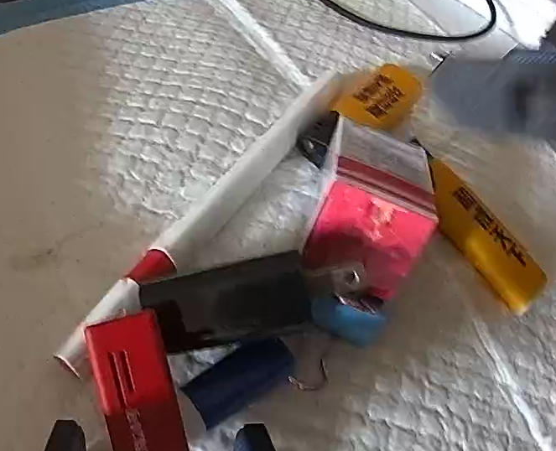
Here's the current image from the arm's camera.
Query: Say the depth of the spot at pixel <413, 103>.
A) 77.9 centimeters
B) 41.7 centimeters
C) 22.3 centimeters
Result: C
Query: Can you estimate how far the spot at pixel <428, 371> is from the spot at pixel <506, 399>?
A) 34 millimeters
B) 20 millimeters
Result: A
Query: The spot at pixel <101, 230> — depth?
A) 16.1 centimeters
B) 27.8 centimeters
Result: A
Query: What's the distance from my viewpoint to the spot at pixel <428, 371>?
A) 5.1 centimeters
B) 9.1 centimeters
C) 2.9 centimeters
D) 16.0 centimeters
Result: D
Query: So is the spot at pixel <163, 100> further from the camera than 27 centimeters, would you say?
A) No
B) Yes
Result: A
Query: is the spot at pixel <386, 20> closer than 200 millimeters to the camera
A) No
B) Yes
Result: A
